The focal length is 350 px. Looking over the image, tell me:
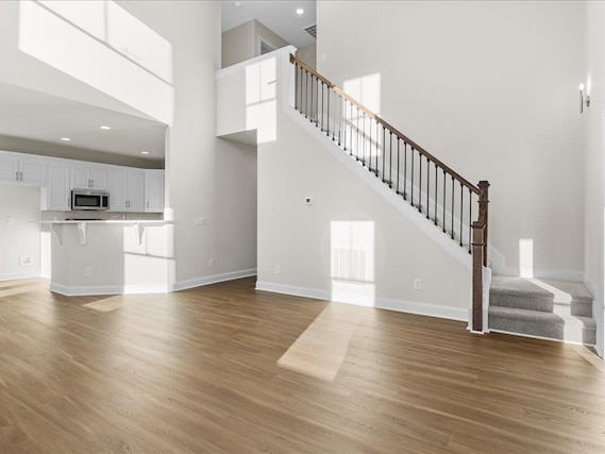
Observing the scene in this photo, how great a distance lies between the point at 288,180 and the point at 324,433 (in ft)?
13.9

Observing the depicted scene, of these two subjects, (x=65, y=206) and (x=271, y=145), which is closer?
(x=271, y=145)

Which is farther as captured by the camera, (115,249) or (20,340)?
(115,249)

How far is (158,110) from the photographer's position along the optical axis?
18.4 ft

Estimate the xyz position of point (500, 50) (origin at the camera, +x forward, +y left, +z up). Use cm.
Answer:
(515, -283, 253)

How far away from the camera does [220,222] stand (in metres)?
6.80

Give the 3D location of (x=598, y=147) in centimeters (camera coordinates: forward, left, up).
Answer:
(356, -289, 78)

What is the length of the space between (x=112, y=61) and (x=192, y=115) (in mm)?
1550

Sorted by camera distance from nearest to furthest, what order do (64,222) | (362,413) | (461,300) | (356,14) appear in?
(362,413)
(461,300)
(64,222)
(356,14)

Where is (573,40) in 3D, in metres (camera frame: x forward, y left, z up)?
(4.73, -3.53, 2.43)

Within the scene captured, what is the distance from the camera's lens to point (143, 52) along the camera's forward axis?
5.38 m

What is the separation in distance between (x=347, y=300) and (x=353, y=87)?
3.83 meters

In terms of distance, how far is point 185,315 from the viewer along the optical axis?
4.34m

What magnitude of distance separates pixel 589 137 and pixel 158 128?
605 cm

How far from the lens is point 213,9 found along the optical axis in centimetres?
674

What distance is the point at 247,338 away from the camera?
3.51 metres

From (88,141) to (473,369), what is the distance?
25.1ft

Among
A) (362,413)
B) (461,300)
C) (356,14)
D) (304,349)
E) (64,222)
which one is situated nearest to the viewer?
(362,413)

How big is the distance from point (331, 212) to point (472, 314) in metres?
2.30

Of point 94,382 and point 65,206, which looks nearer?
point 94,382

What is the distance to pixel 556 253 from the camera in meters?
4.80

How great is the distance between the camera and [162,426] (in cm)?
196

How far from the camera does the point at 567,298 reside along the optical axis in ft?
12.3
